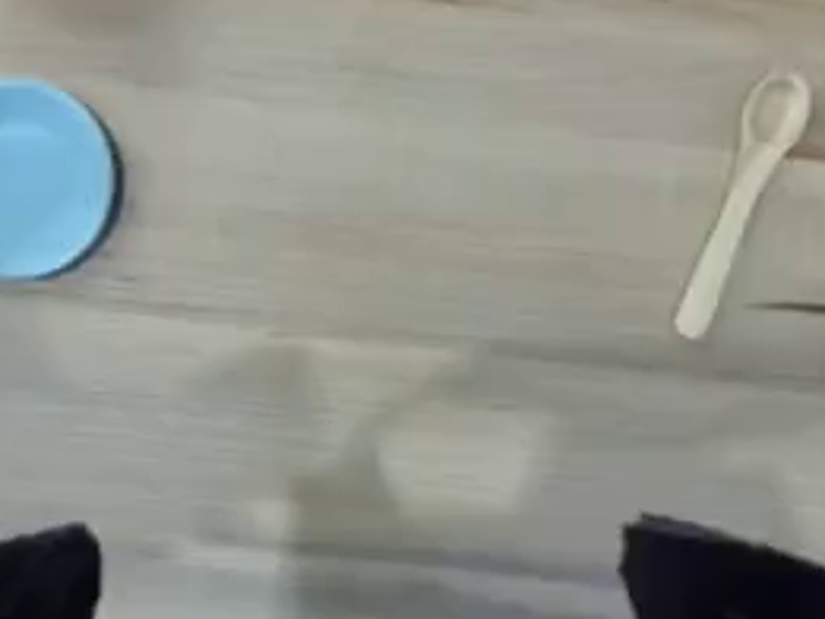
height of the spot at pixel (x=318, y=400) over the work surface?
Its height is 0.000 metres.
